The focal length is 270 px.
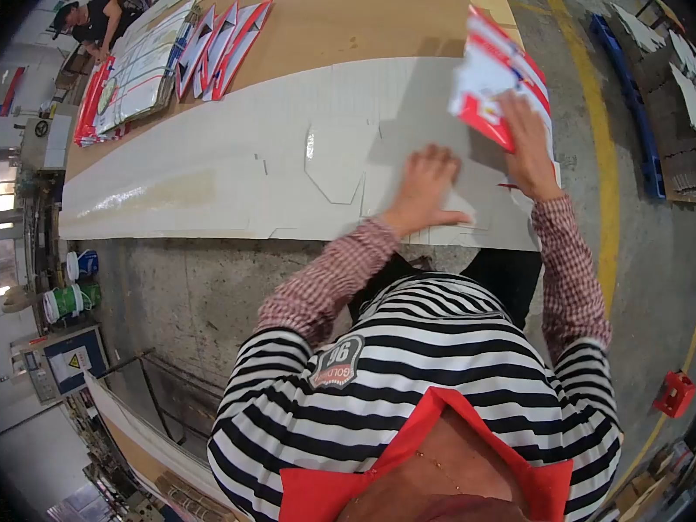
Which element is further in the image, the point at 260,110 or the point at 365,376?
the point at 260,110

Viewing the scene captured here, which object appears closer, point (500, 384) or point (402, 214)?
point (500, 384)

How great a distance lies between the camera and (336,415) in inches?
7.22

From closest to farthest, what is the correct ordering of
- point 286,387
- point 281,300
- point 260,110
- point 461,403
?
point 461,403
point 286,387
point 281,300
point 260,110

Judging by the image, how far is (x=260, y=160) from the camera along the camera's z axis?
20.33 inches

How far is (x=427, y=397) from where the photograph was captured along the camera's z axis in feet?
0.608

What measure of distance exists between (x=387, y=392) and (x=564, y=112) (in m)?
1.464

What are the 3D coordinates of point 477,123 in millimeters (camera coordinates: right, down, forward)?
(164, -177, 282)

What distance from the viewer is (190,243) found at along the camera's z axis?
158.1 centimetres

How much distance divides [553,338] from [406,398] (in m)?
0.272

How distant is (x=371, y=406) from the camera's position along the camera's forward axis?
7.26 inches

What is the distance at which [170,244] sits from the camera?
164.0cm

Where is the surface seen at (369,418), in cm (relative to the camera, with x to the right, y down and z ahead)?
(1.5, 11.8, 17.5)

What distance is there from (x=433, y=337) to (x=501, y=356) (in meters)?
0.066

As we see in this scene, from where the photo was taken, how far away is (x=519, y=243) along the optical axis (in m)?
0.413

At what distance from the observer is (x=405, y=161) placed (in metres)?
0.429

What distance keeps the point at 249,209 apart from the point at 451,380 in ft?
1.637

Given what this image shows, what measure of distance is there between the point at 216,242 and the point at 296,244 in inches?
22.43

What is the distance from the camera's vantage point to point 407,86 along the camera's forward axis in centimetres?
41.2

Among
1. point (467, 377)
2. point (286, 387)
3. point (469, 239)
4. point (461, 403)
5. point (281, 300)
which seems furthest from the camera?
point (469, 239)

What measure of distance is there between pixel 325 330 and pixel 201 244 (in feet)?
4.871

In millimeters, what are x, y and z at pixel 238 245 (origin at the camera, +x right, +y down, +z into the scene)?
(-617, -89, 1418)

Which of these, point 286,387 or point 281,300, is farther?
point 281,300
